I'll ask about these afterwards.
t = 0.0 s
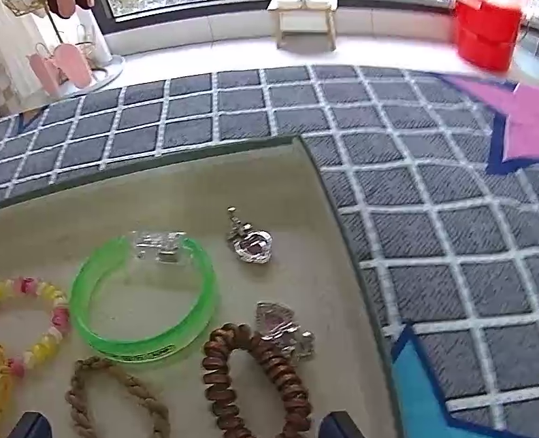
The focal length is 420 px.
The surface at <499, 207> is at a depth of 24 centimeters.
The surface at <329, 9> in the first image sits 158 centimeters from the camera.
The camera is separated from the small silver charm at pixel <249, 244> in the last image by 22 centimeters.
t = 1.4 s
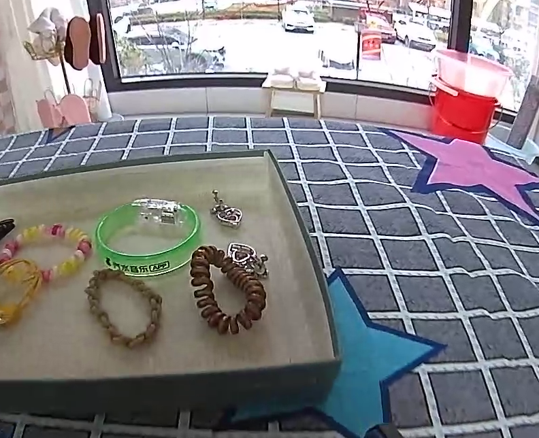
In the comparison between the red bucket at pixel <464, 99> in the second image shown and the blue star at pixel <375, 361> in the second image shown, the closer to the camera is the blue star.
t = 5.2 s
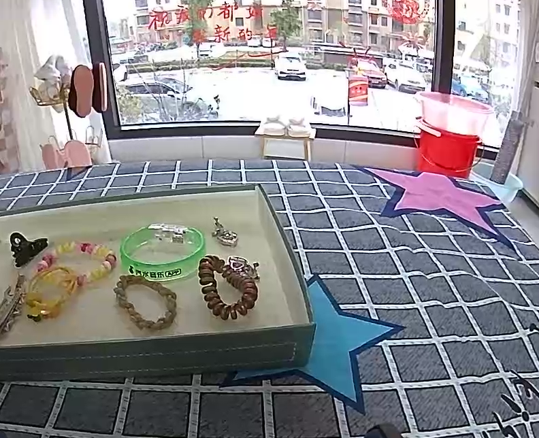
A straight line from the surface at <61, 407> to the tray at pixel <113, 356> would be 5 centimeters long.
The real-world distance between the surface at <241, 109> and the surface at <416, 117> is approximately 89 centimeters.
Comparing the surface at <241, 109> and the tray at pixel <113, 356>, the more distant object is the surface at <241, 109>.
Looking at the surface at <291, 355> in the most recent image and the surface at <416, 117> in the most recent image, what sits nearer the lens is the surface at <291, 355> in the most recent image.
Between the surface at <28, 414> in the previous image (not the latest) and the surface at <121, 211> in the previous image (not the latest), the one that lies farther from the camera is the surface at <121, 211> in the previous image (not the latest).
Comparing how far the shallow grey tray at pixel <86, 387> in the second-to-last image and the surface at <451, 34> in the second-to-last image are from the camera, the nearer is the shallow grey tray at pixel <86, 387> in the second-to-last image.
